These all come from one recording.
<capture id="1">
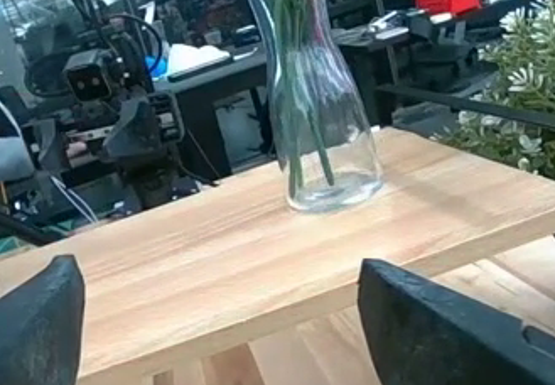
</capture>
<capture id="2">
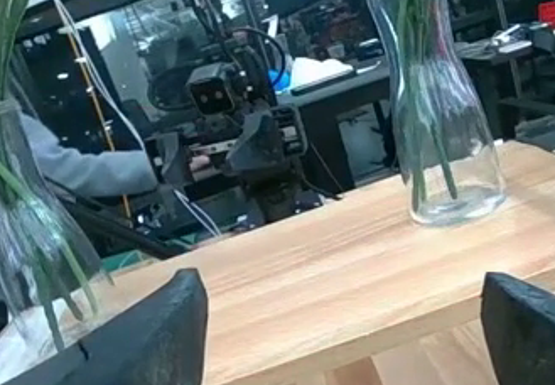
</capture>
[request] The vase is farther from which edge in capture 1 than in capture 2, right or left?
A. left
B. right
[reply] B.
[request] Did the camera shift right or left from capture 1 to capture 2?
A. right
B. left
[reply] B.
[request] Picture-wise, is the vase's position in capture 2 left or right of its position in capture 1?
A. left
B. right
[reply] B.
